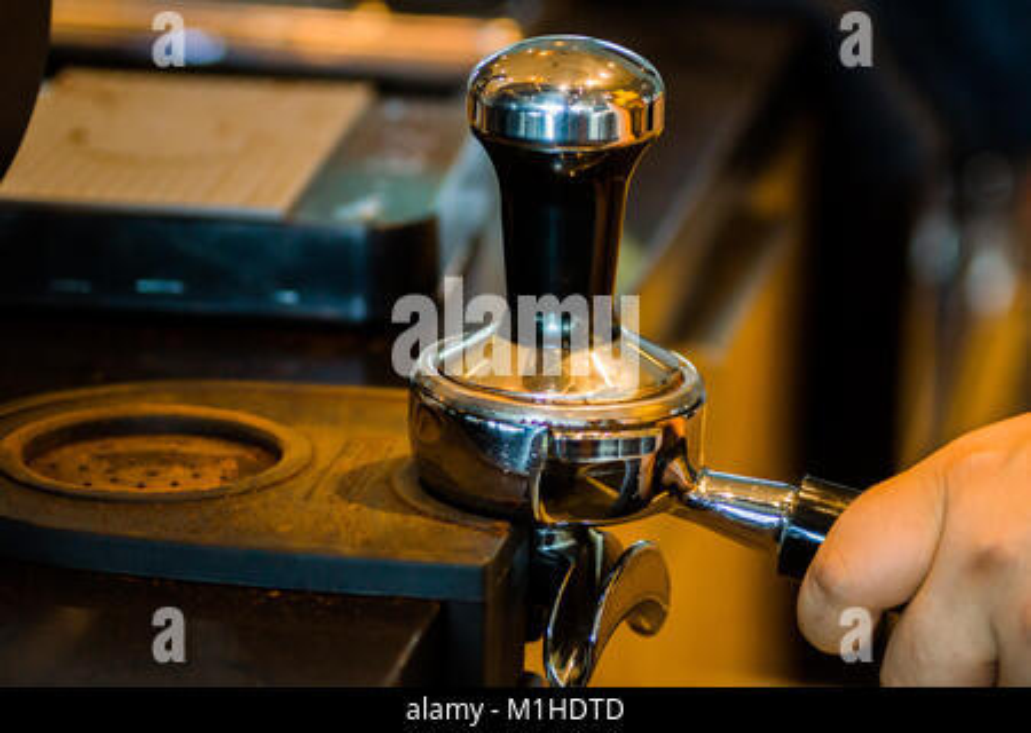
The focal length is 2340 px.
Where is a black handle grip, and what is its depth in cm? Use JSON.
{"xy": [809, 523], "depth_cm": 57.0}
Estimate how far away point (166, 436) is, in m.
0.636
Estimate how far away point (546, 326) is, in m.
0.586
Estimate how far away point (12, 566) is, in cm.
55.4
